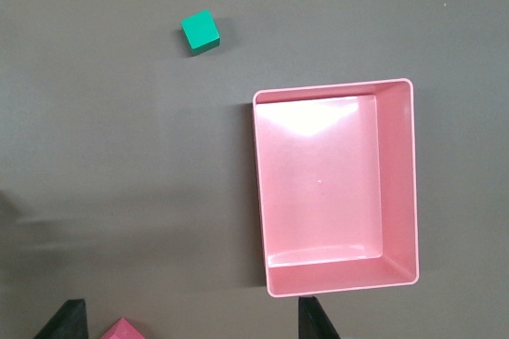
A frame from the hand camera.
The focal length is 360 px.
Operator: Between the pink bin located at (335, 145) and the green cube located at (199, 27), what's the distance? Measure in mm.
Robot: approx 309 millimeters
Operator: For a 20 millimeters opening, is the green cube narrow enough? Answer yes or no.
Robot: No
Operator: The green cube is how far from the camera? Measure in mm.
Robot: It's about 571 millimeters away.
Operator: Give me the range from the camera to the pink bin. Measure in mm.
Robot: About 639 millimeters from the camera.
